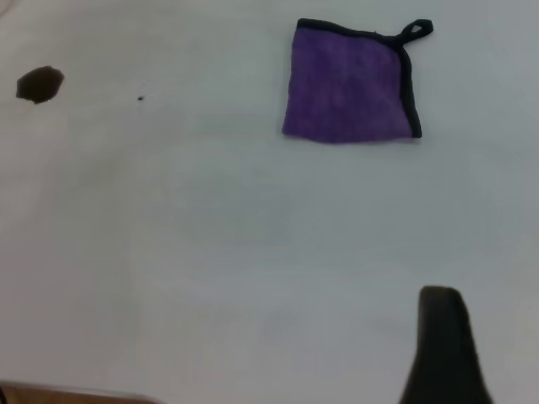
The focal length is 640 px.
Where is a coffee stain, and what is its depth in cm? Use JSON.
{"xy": [39, 84], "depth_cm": 57.4}
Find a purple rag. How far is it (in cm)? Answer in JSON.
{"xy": [351, 82], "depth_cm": 56.2}
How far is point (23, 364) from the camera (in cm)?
45.4
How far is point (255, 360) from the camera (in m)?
0.46
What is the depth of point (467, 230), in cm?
50.5
